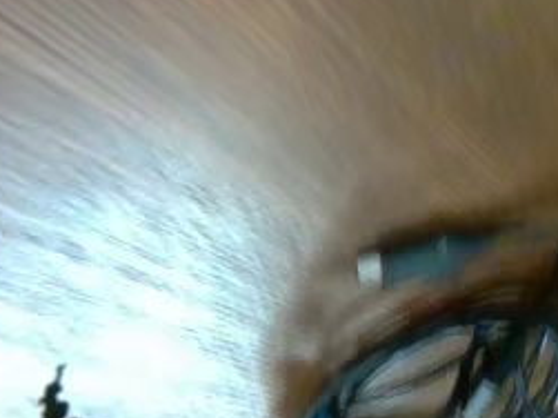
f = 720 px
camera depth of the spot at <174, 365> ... 201 mm
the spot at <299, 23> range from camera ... 147 mm
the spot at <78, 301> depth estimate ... 175 mm
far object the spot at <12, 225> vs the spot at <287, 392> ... The spot at <287, 392>
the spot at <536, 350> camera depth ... 249 mm
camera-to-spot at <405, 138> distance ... 176 mm
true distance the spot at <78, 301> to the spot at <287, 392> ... 79 mm
